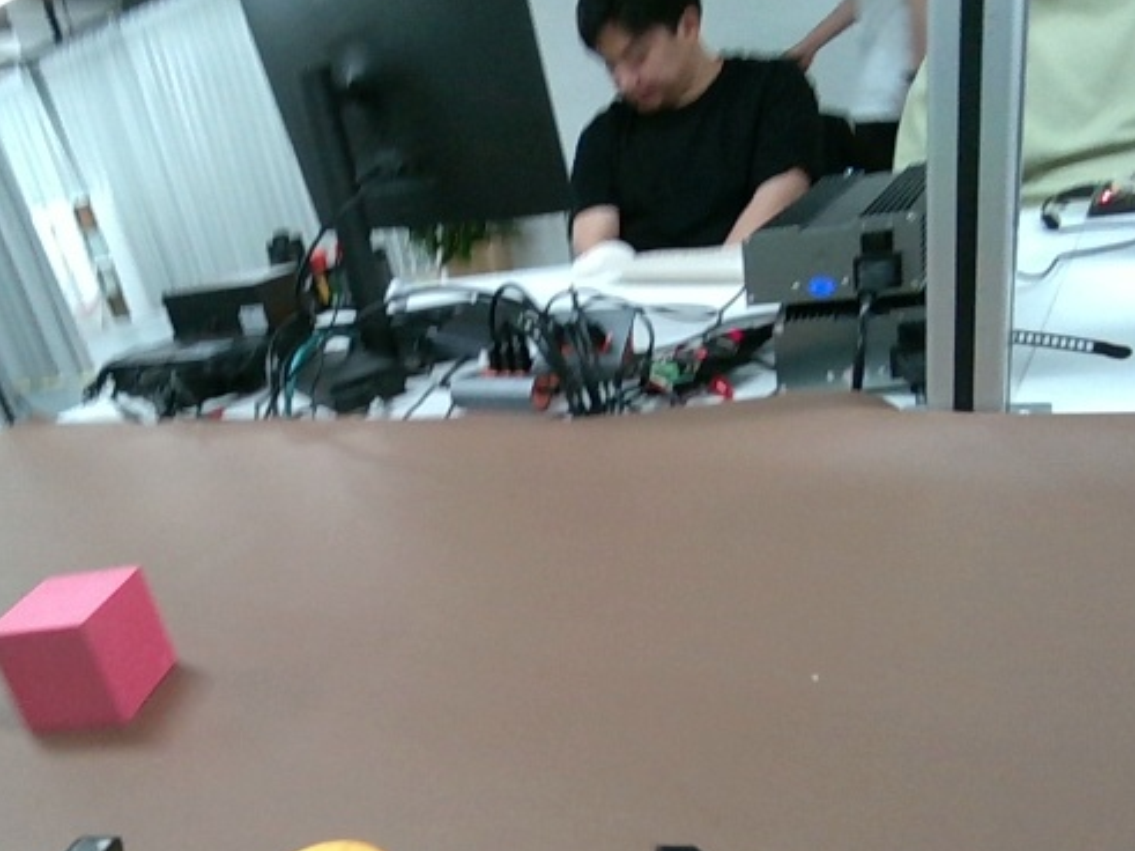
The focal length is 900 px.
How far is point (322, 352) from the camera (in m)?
1.044
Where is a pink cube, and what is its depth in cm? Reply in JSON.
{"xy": [82, 650], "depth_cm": 42.5}
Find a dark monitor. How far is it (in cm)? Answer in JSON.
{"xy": [410, 93], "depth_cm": 93.4}
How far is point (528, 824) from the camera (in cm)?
32.0
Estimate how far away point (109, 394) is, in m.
1.251
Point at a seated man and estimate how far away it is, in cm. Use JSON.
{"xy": [703, 146], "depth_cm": 149.2}
